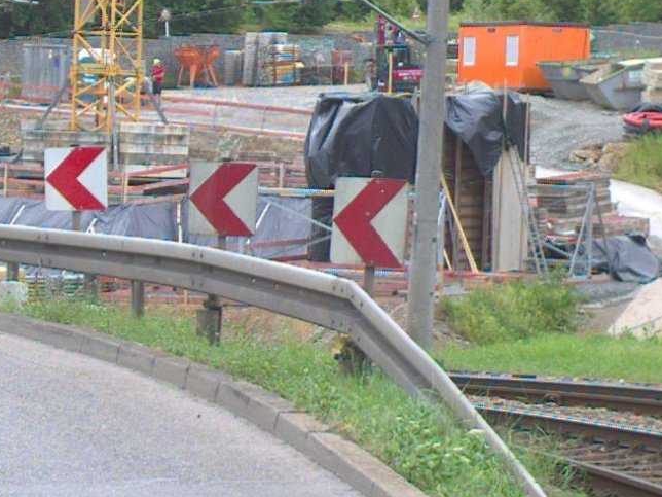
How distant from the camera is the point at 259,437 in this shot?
19200mm

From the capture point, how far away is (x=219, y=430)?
1947cm

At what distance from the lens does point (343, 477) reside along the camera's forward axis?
1702 cm

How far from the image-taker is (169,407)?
826 inches

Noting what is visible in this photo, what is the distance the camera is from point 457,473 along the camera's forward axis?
53.3ft

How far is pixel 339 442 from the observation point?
17599mm

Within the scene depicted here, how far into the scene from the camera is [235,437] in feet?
62.8

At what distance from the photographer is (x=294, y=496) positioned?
1626cm

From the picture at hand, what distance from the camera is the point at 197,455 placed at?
18.1m
